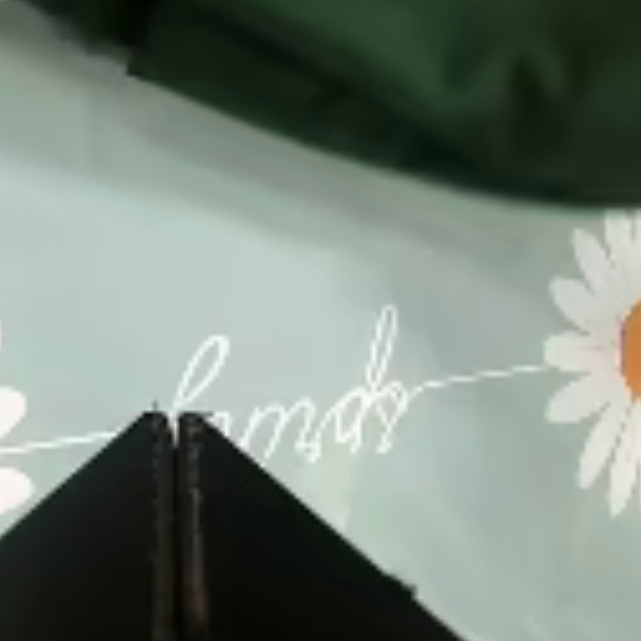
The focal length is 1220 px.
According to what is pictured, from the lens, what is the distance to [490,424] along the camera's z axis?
0.41 metres

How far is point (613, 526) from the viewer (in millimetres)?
448

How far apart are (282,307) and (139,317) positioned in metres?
0.05

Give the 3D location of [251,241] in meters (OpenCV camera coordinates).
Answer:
(-0.019, -0.022, 0.344)

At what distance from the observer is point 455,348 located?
396 millimetres

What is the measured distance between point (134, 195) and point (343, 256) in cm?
7.4

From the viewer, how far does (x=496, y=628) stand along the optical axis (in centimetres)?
41.1

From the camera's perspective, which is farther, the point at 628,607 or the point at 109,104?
the point at 628,607

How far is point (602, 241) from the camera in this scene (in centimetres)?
44.1

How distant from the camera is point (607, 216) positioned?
44.2 centimetres

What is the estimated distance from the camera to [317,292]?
359 millimetres

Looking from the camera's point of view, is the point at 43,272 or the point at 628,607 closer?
the point at 43,272

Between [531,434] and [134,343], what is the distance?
0.16 metres

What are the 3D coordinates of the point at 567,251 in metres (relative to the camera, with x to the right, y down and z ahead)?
(0.084, -0.024, 0.429)

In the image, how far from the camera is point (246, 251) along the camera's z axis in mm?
342

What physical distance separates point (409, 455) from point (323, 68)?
12.2 cm

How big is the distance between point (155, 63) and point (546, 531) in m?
0.21

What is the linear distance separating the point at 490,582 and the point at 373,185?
0.14 m

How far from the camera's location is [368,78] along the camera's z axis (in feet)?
1.17

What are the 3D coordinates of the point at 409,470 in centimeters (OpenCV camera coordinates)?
(2.7, 4.6, 38.5)
